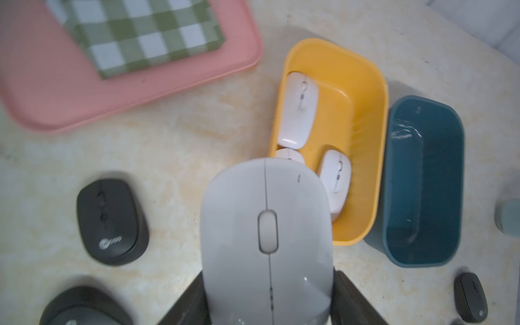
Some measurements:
Q: Looking at this picture, how long is the black mouse at pixel (111, 217)? Reply in plain English.
A: I'd say 9.3 cm.
Q: When you look at this picture and think about how far things are from the camera, which would you say is nearer, the black mouse at pixel (111, 217) or the glossy white mouse at pixel (334, 171)? Reply in plain English.
A: The black mouse is nearer the lens.
